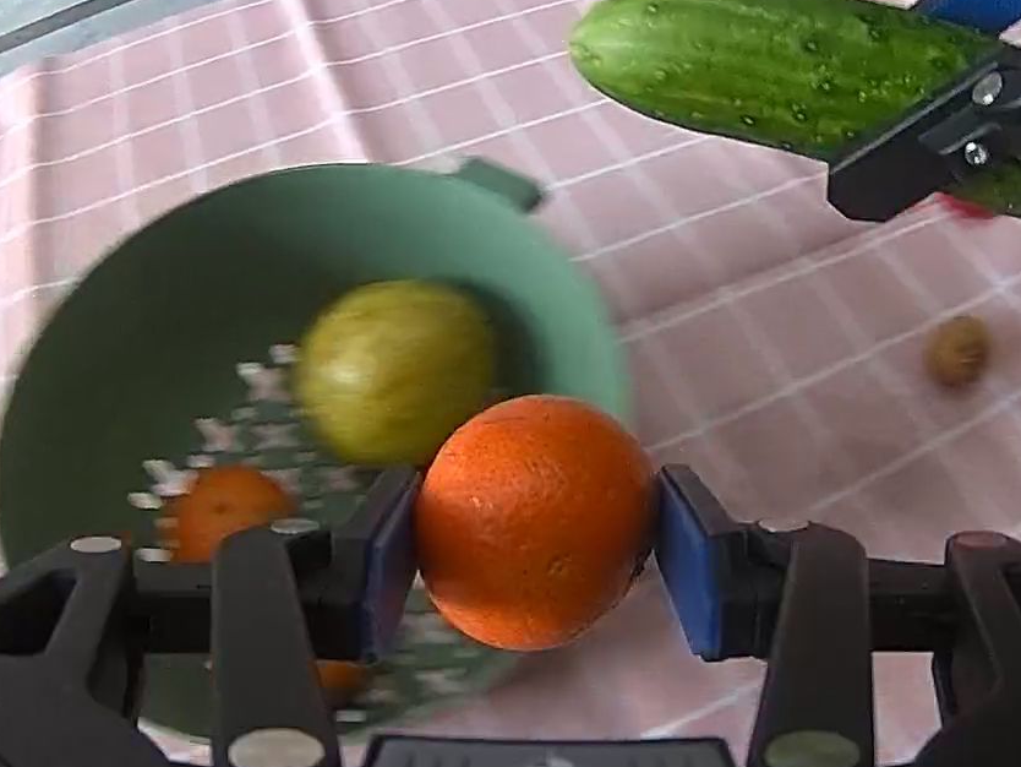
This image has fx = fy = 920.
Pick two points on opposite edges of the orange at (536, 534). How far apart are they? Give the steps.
Real size ≈ 4.2 cm
Opposite edges: (536, 395), (536, 651)
Apparent size = 651 - 395 = 256 px
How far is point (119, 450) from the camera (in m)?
0.300
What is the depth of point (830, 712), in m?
0.065
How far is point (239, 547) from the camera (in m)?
0.103
